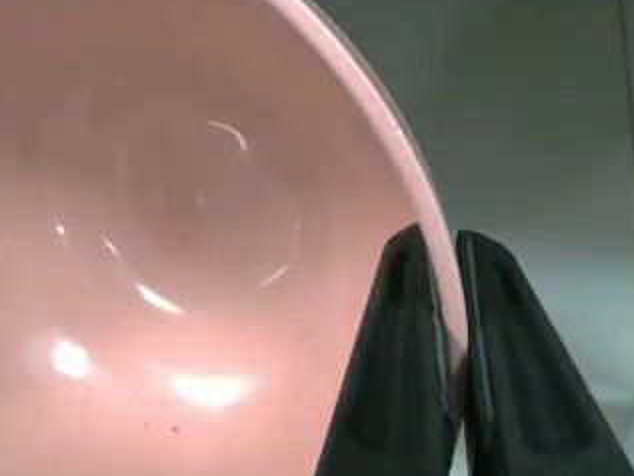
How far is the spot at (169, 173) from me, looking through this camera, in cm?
16.3

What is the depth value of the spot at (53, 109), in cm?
15.7

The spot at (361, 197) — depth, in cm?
13.6

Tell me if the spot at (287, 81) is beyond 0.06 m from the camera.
Yes.

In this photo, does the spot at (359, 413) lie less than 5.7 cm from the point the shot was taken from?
No.

